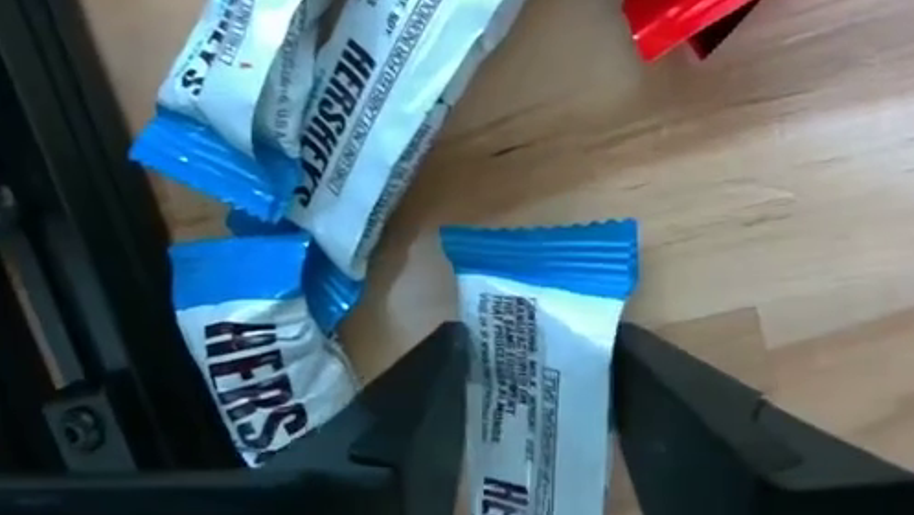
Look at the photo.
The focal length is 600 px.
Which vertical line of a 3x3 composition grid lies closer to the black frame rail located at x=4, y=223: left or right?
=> Left
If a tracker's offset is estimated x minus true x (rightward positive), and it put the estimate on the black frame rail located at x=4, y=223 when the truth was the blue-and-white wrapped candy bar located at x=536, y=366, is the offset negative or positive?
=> Negative
